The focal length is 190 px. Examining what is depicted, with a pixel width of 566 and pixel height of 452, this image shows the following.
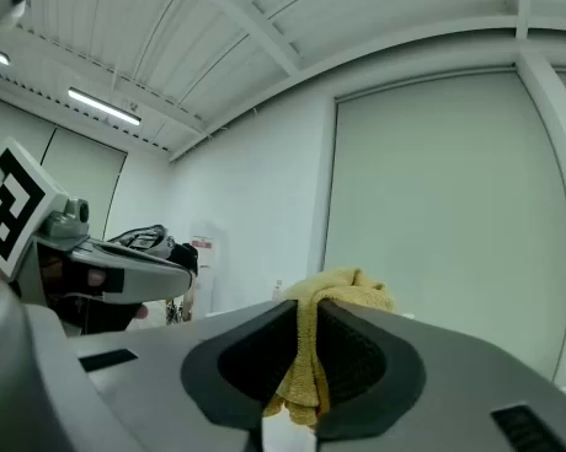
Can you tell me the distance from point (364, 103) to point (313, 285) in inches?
67.66

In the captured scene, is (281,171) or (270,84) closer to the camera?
(281,171)

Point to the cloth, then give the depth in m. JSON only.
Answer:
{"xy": [314, 359], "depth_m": 0.101}

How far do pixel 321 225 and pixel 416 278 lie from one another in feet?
2.308

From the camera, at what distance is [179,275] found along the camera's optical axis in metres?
0.152

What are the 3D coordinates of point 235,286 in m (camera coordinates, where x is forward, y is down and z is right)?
(1.661, 0.552, -0.434)

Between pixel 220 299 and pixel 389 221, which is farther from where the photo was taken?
pixel 220 299

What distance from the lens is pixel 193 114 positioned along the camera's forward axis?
8.429 ft

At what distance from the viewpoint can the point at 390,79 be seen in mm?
1107

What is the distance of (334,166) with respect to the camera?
1.376 metres

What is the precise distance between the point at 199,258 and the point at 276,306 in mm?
1947

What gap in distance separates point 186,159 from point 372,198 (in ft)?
12.262

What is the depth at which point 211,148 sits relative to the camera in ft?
8.987

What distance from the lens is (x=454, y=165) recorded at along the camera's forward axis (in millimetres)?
809

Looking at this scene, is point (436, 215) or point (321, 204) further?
point (321, 204)

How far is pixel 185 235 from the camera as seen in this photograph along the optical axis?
107.30 inches

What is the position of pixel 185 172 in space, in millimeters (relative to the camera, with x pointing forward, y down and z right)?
(3365, -1004, -1906)

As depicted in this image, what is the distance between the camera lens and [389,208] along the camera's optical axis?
3.451 feet
